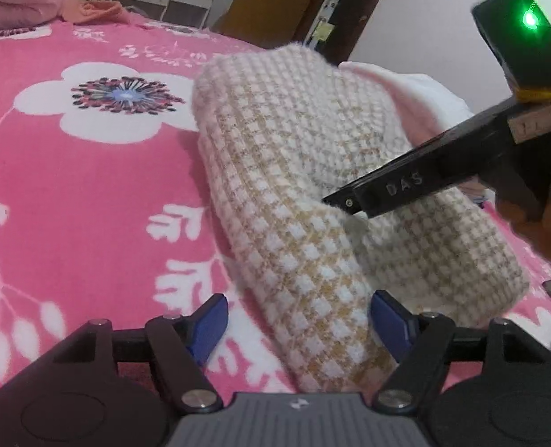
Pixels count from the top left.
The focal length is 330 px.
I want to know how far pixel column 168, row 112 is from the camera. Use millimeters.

348 millimeters

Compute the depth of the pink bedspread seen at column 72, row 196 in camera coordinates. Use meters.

0.184 meters

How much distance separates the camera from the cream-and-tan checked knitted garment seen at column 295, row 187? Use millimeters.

180 millimeters

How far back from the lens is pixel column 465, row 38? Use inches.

49.3 inches

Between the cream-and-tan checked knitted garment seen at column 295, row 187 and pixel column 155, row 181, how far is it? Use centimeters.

11.2 centimeters

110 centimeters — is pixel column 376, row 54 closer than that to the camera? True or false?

false

